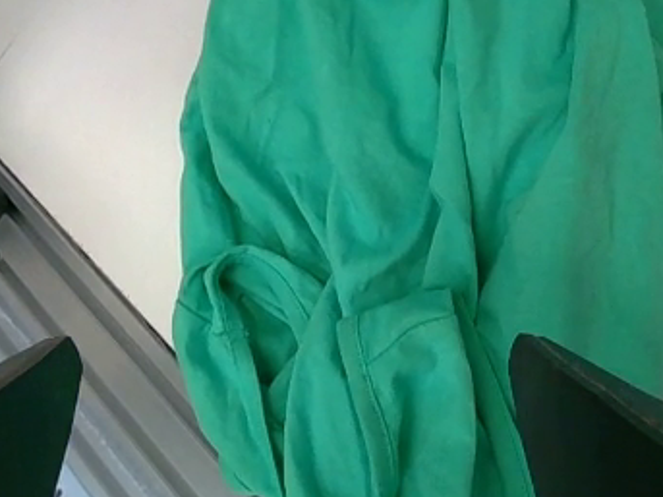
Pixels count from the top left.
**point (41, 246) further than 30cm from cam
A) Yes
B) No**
A

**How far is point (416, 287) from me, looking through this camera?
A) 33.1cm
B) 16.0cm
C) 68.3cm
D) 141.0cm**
A

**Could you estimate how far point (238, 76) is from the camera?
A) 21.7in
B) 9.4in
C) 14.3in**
C

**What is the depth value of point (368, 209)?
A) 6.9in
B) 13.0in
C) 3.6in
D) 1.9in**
B

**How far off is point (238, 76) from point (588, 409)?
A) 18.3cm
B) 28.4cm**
B

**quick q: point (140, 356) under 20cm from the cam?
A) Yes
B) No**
B

